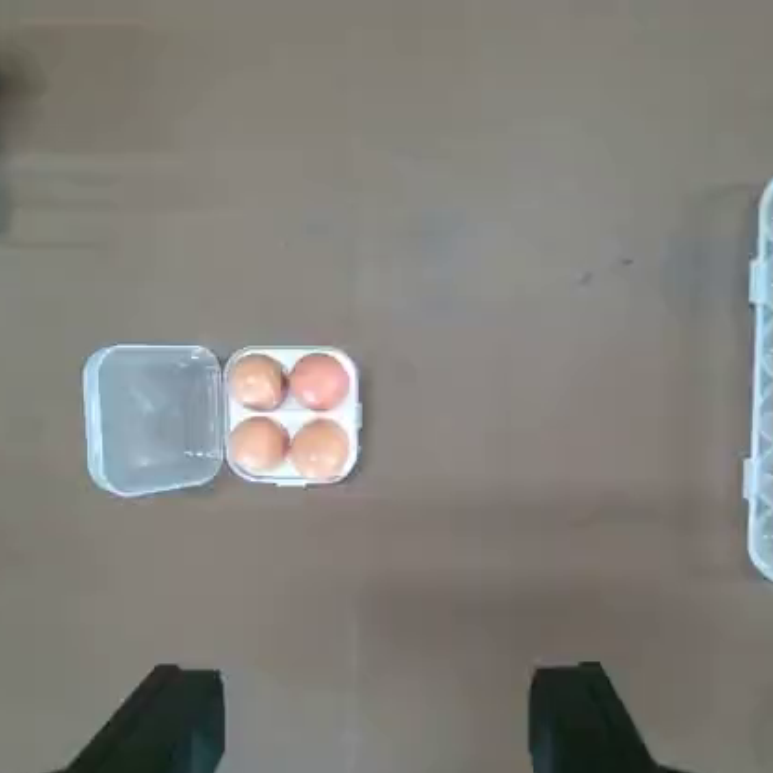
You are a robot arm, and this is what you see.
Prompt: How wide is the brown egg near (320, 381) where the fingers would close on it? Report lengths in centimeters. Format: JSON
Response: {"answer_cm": 4.2}

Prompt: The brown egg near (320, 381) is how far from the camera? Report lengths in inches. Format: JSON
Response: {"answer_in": 20.6}

